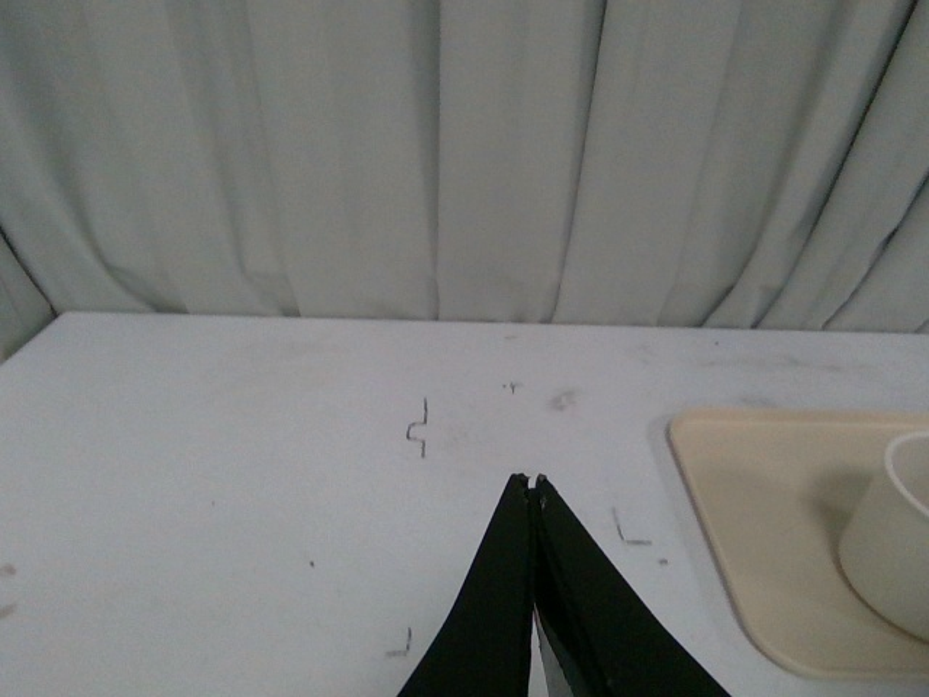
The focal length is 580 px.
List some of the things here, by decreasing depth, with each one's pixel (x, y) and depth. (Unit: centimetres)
- gray curtain: [716, 163]; 48.0 cm
- beige tray: [774, 492]; 41.1 cm

